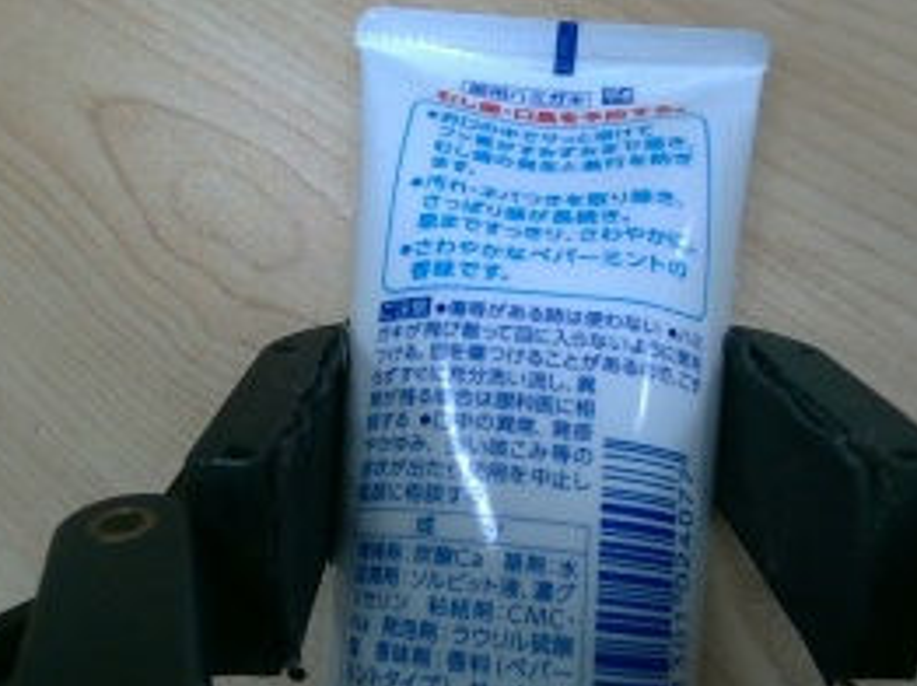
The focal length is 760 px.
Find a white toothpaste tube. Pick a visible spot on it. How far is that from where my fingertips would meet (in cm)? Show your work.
Where the fingertips would meet: pixel (527, 376), depth ≈ 11.2 cm
White toothpaste tube: pixel (540, 351), depth ≈ 8.9 cm
Forward = object depth - fingertip depth = 8.9 - 11.2 = -2.3 cm
Right of the fingertips ≈ 0.0 cm
Down from the fingertips ≈ -0.4 cm
Distance = √(forward² + right² + down²) = √((-2.3)² + 0.0² + (-0.4)²) = 2.3 cm
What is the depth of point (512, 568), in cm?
8.3
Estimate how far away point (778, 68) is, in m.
0.120
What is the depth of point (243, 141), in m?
0.124
